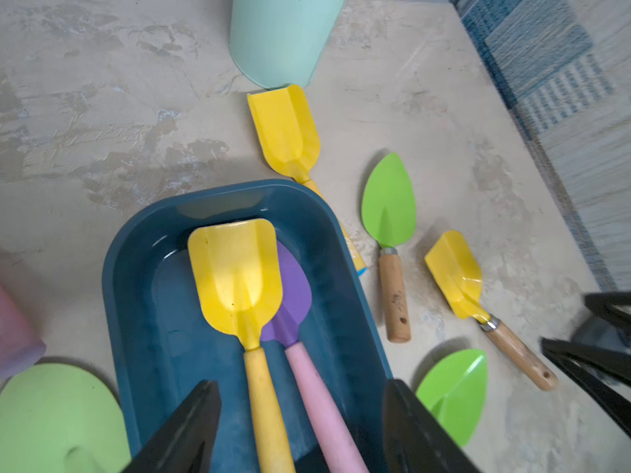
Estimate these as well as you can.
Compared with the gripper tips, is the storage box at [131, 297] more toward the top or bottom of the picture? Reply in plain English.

The storage box at [131, 297] is nearer the top of the picture than the gripper tips.

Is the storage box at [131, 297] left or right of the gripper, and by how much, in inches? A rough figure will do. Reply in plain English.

The left/right gap between the gripper fingers and the storage box at [131, 297] measures 5 inches to the left.

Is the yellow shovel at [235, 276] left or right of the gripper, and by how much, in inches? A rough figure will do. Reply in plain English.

The left/right gap between the gripper fingers and the yellow shovel at [235, 276] measures 2 inches to the left.

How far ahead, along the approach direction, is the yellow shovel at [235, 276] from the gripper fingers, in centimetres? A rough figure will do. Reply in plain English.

Counting only the direction the gripper points, the yellow shovel at [235, 276] is ahead of the jaw tips by 13 centimetres.

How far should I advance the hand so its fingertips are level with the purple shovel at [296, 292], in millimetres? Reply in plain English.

The purple shovel at [296, 292] lies ahead of the gripper tips, along the gripper axis, by 137 millimetres.

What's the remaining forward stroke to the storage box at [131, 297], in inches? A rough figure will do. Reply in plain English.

Depth-wise, along the approach, the storage box at [131, 297] lies in front of the fingers by 3 inches.

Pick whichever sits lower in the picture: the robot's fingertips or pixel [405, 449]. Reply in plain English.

Pixel [405, 449] is lower in the picture.

